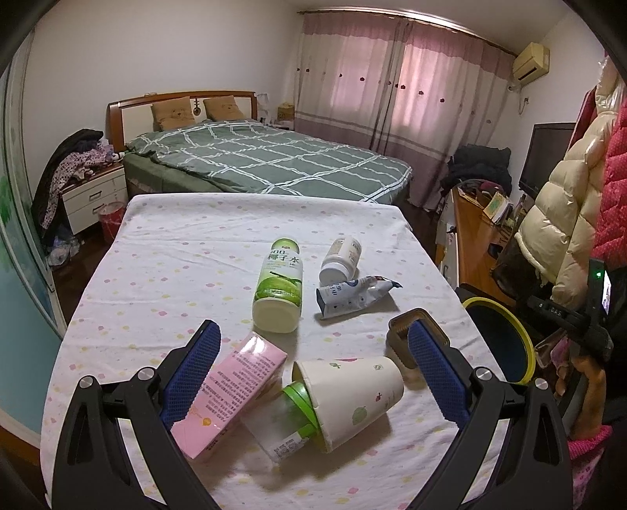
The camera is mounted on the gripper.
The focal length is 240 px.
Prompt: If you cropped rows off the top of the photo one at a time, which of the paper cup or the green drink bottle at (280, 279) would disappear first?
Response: the green drink bottle

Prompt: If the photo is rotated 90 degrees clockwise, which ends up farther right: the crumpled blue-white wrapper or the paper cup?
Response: the crumpled blue-white wrapper

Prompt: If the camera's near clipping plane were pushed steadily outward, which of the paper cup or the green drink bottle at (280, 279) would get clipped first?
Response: the paper cup

